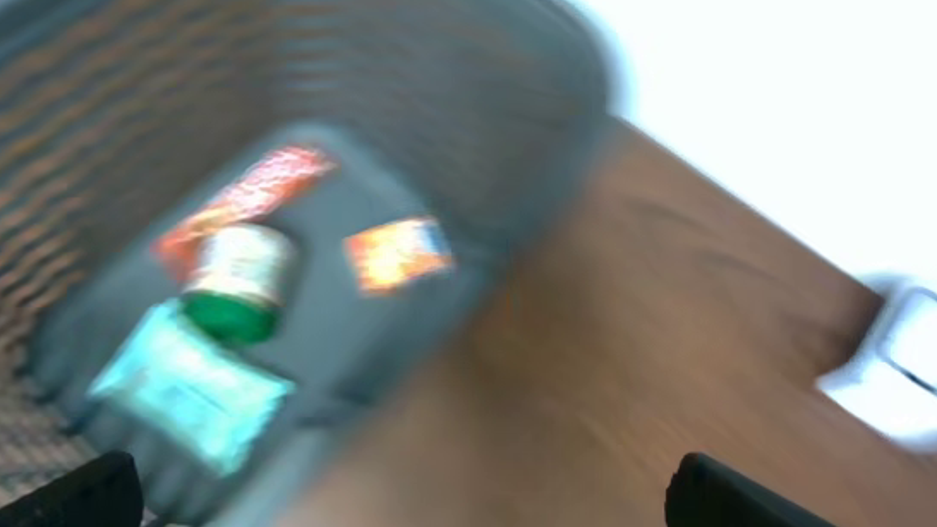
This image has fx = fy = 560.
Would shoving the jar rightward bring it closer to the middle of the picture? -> yes
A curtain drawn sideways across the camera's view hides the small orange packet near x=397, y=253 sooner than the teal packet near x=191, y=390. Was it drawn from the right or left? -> right
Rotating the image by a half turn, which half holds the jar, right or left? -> right
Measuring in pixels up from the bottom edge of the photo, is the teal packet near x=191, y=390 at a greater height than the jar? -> no
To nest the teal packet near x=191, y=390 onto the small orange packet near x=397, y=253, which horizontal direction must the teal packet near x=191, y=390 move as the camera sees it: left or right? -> right
